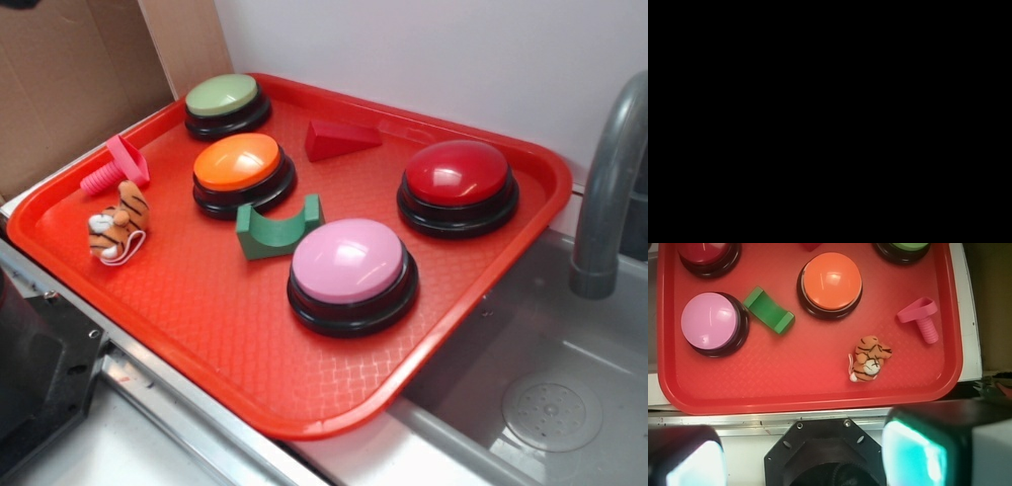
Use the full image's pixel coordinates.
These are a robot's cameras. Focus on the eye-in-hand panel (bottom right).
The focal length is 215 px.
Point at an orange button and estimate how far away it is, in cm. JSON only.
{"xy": [831, 281], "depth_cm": 25.9}
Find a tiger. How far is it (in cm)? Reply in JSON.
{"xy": [870, 359], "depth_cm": 26.2}
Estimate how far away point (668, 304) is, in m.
0.286
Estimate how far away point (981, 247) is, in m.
0.284
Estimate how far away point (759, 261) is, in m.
0.296
